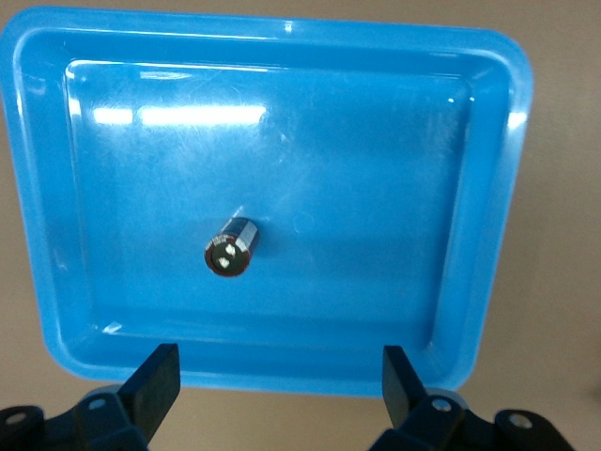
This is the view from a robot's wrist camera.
Question: Toward which side of the picture must the blue tray at [363, 141] be pushed to come into line with the gripper? Answer in JSON.
Answer: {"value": "left"}

Question: which way does the blue tray at [363, 141] need to move to get to the capacitor? left or right? Answer in JSON.
Answer: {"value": "left"}

Question: Up or down: where is the blue tray at [363, 141] in the image relative to the capacitor? Answer in JSON.
Answer: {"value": "up"}

Question: Does forward motion of 6 centimeters put the gripper's fingertips on the far side of the point level with the blue tray at [363, 141]? Answer in JSON.
Answer: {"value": false}

